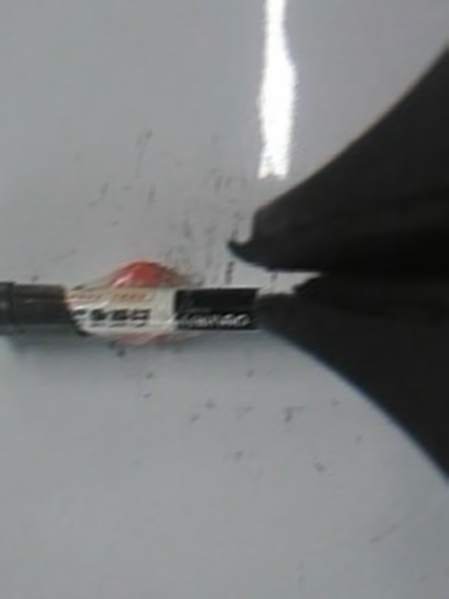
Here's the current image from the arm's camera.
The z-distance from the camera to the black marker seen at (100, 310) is 27.0 centimetres.
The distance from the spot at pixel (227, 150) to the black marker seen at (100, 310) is 9.8 centimetres.
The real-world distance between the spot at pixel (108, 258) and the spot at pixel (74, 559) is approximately 11.4 centimetres.
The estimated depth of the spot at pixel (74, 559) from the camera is 35.5 centimetres.
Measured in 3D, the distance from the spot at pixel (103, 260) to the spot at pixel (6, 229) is 3.9 centimetres.
